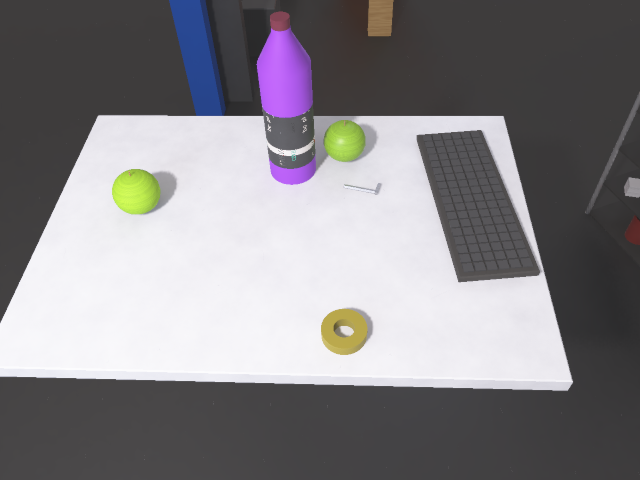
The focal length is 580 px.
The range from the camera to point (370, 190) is 106.8cm.
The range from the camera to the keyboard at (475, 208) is 101.5cm.
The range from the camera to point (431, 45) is 278.2cm.
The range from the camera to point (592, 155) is 224.0cm.
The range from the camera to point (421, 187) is 107.8cm.
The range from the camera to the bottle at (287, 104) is 95.6cm.
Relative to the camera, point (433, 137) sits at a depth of 114.3cm.
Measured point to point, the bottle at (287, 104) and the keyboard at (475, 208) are 36.9cm apart.
